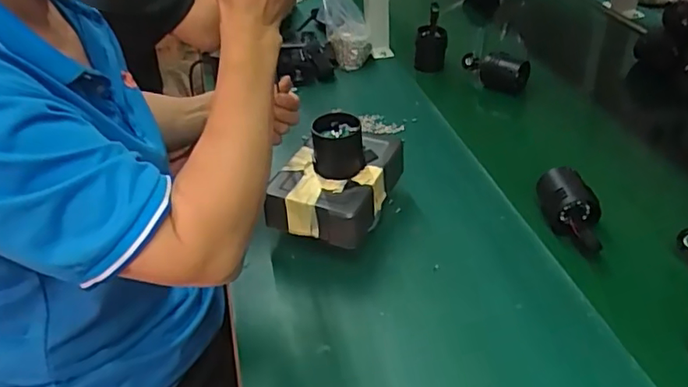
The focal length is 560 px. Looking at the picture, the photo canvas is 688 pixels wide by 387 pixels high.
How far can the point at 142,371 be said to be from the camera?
0.661 metres

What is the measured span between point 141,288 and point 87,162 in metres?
0.249

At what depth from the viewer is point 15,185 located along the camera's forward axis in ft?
1.444

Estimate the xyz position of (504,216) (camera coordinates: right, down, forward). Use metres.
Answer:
(0.192, 0.027, 0.659)

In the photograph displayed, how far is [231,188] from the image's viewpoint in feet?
1.599

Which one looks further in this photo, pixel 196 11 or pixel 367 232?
pixel 196 11

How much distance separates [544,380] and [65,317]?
0.475 metres

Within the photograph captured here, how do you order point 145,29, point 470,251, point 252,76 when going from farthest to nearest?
1. point 145,29
2. point 470,251
3. point 252,76

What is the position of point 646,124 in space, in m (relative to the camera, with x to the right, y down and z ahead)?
(0.637, -0.145, 1.143)

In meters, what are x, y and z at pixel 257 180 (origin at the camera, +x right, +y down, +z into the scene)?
(-0.074, -0.011, 0.494)

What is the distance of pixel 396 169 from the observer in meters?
0.694

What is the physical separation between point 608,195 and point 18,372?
116.2cm

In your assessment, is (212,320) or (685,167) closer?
(212,320)

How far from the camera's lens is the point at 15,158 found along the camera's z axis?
430 millimetres

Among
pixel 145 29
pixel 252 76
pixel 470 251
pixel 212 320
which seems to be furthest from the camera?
pixel 145 29

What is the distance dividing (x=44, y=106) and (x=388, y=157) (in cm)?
35.2

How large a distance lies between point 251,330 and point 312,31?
0.731m

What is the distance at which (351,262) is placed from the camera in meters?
0.629

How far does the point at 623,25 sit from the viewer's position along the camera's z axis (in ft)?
4.022

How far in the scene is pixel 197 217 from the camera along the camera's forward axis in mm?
487

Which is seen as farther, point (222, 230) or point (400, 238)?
point (400, 238)

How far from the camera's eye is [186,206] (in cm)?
48.8

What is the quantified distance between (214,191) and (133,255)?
0.271ft
